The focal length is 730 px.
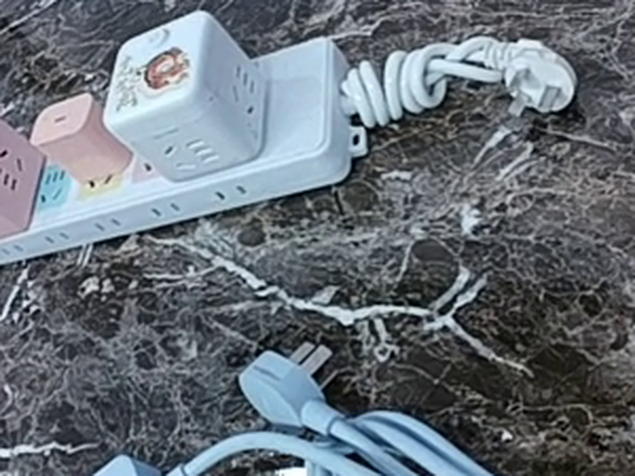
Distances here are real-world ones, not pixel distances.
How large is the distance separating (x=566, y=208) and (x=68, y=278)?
0.947 feet

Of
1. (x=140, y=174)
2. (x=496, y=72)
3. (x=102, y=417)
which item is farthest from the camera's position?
(x=140, y=174)

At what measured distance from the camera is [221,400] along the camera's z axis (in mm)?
336

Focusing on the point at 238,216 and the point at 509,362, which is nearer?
the point at 509,362

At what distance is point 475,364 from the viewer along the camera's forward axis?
28.9 cm

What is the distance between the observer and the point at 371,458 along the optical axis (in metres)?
0.265

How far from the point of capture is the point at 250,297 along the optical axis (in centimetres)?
35.6

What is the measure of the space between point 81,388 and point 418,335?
190mm

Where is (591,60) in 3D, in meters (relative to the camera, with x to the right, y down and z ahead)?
(0.134, -0.087, 0.330)

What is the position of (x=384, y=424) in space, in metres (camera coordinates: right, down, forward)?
(0.026, 0.073, 0.276)

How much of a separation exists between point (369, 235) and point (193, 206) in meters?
0.100

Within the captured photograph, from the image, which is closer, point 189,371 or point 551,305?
point 551,305

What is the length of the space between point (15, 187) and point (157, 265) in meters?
0.104

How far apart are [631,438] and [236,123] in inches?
8.60

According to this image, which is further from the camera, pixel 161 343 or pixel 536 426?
pixel 161 343

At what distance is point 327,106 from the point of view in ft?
1.152

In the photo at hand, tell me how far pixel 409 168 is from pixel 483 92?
55 millimetres

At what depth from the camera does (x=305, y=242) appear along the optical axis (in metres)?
0.356

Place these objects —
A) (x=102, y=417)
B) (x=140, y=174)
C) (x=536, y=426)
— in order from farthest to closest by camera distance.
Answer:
(x=140, y=174)
(x=102, y=417)
(x=536, y=426)

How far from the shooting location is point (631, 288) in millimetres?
273

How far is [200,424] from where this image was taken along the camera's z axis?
1.096 ft

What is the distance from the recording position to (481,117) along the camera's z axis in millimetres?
344

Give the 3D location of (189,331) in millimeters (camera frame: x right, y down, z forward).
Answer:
(-65, 47, 364)
